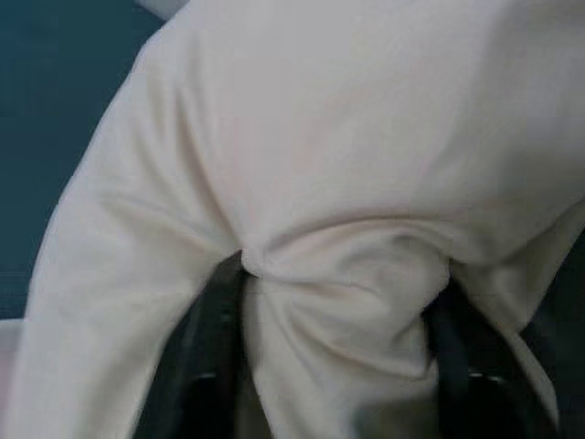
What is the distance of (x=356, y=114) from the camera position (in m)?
0.070

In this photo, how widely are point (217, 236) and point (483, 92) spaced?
0.242 ft

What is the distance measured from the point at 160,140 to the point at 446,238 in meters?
0.087

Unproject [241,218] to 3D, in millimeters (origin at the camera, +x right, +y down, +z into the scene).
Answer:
(-13, 1, 96)

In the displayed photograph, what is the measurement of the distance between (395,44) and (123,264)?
9.3 cm

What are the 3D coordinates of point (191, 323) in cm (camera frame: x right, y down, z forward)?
(-2.1, 2.2, 7.7)

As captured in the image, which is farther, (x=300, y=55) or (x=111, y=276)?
(x=111, y=276)

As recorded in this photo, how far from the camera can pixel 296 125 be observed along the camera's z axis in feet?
0.238

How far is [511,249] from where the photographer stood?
0.264 feet

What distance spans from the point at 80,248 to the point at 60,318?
0.022m

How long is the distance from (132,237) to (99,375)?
3.8cm

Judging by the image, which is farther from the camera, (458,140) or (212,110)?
(212,110)

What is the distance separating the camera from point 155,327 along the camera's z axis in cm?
9.7

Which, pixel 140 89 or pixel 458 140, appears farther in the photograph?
pixel 140 89

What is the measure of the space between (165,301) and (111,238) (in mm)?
30

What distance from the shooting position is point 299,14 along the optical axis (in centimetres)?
7.8

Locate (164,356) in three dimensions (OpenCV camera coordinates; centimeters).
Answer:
(-2.5, 2.8, 7.3)

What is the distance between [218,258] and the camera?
104 millimetres

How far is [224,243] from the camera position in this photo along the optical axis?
4.14 inches

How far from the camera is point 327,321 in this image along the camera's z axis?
72 mm

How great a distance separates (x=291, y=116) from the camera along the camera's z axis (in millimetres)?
74
